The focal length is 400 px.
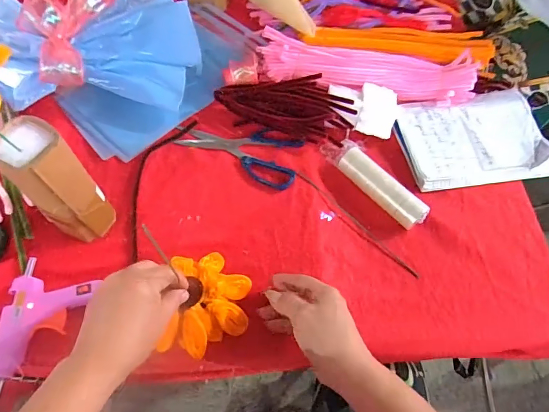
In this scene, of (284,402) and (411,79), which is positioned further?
(284,402)

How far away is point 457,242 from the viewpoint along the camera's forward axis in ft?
1.65

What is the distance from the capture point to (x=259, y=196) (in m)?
0.51

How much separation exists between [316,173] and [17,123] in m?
0.34

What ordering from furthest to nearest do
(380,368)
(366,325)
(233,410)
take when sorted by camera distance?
1. (233,410)
2. (366,325)
3. (380,368)

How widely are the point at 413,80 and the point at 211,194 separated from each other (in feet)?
1.09

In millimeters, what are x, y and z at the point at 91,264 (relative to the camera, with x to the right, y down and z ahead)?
(-214, 68, 462)

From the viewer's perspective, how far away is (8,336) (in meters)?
0.40

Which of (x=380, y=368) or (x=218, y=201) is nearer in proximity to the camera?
(x=380, y=368)

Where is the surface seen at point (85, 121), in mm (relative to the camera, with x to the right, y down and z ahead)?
(-267, -119, 561)

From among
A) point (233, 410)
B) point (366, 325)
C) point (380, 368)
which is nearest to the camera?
point (380, 368)

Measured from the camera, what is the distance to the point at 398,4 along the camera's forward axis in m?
0.69

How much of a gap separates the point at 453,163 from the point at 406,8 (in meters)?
0.31

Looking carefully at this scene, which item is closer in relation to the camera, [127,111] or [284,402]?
[127,111]

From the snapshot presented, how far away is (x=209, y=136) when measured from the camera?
548 millimetres

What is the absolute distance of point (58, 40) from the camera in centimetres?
48.7

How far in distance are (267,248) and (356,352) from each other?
7.03 inches

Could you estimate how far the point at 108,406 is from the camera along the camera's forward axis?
83.0cm

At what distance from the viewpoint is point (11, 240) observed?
0.46m

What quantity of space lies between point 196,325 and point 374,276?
0.21 metres

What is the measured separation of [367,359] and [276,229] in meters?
0.20

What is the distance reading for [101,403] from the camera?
0.988ft

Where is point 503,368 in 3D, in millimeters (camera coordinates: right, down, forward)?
(513, 364, 903)
